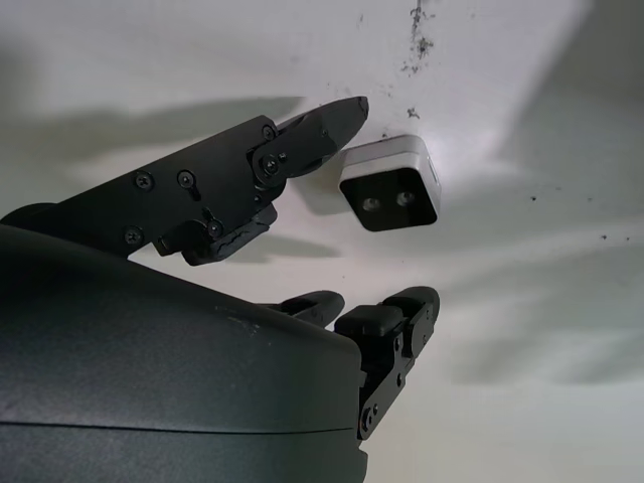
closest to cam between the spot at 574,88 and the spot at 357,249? spot at 574,88
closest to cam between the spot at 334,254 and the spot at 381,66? spot at 381,66
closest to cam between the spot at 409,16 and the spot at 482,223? spot at 409,16
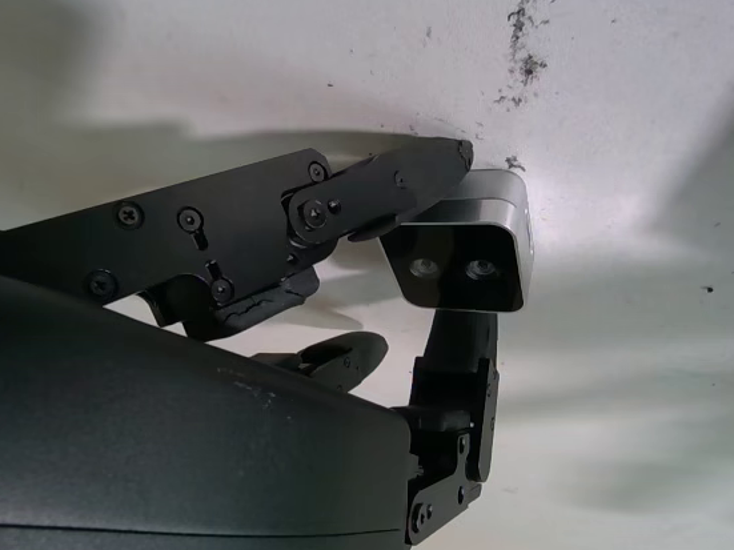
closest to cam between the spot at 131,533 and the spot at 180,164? spot at 131,533
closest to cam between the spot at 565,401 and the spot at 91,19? spot at 91,19
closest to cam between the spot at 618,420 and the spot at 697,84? spot at 697,84
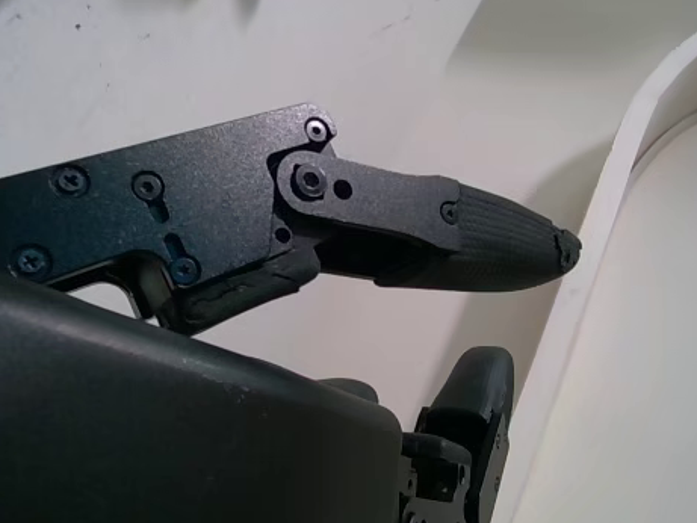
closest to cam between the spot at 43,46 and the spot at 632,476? spot at 43,46
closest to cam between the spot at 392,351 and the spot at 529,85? spot at 392,351
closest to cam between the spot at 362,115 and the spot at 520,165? spot at 362,115
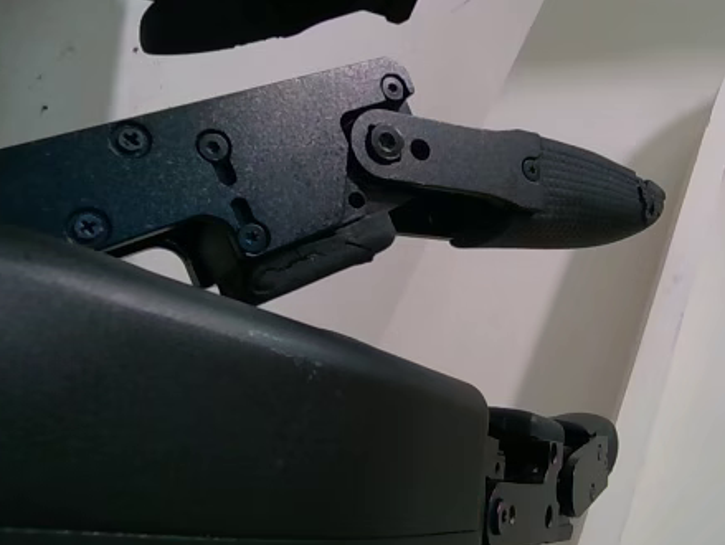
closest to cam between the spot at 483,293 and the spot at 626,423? spot at 626,423
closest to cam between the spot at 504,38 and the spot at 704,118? spot at 504,38
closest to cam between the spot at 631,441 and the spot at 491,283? spot at 631,441
